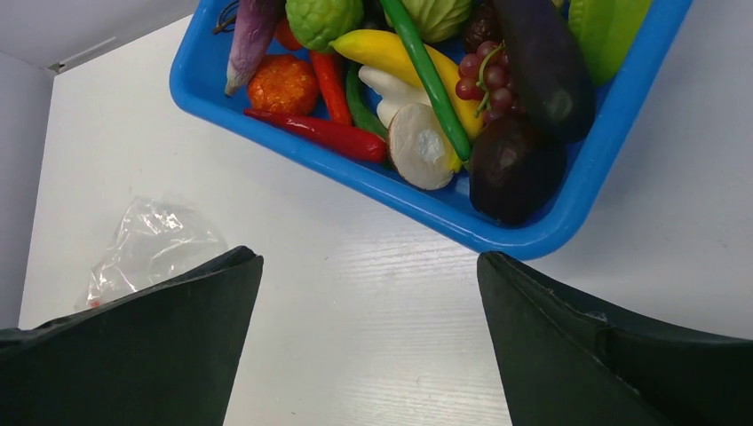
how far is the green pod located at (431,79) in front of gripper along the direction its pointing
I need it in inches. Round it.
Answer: Approx. 8 in
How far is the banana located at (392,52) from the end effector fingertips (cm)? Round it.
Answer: Approx. 25 cm
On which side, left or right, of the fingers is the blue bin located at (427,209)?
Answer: Right
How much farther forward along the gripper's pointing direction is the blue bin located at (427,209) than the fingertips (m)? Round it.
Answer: Approx. 0.08 m
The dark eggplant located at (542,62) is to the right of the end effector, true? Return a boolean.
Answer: True
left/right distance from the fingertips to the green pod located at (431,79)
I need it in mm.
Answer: Right: 51 mm
